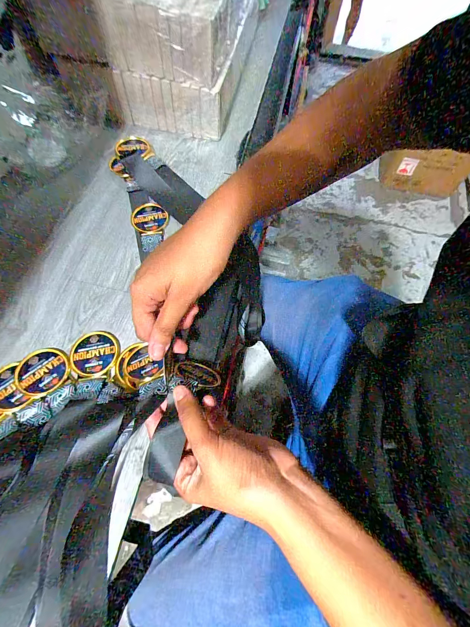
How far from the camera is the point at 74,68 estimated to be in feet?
1.295

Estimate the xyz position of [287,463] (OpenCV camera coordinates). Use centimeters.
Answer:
(3.8, 10.9, 20.7)

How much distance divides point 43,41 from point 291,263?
0.675 metres

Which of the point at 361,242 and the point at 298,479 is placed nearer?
the point at 298,479

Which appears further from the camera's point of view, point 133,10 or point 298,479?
point 133,10

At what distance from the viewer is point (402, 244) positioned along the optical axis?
1311 millimetres

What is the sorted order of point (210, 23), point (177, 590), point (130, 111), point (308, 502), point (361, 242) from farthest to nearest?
point (361, 242)
point (130, 111)
point (177, 590)
point (210, 23)
point (308, 502)

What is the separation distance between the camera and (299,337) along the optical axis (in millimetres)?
473

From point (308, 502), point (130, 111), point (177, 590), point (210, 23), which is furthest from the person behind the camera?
point (130, 111)

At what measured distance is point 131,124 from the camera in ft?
1.464

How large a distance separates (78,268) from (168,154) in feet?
0.734

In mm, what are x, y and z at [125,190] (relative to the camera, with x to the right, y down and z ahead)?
(-152, -170, 394)

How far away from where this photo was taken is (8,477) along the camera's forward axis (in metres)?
0.226

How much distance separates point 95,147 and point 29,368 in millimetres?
329

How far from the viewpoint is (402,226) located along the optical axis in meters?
1.356

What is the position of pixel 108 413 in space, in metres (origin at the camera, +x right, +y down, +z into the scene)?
(-0.109, 0.087, 0.246)

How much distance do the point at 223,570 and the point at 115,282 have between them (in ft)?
1.238

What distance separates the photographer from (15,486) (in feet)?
0.733

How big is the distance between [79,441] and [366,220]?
1.480 meters

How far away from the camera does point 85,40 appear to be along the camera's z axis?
0.376 meters

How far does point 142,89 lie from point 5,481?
49.0cm

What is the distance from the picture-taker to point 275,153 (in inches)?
20.92

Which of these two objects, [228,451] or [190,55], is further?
[190,55]
